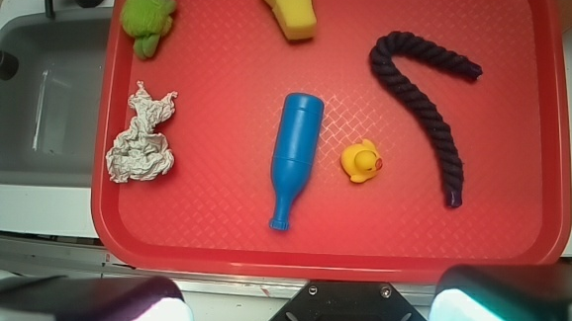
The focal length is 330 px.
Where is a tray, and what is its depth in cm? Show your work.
Location: (332, 252)
Edges: (102, 101), (567, 119)
Apparent size = sqrt((567 - 102)^2 + (119 - 101)^2) = 465 px
True size ≈ 43.3 cm
Depth = focal length * true size / apparent size = 330 * 43.3 / 465 = 30.7 cm
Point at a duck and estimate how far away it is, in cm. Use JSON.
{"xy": [361, 160], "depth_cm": 27.8}
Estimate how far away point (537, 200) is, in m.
0.286
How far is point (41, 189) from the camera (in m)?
0.337
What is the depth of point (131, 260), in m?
0.296
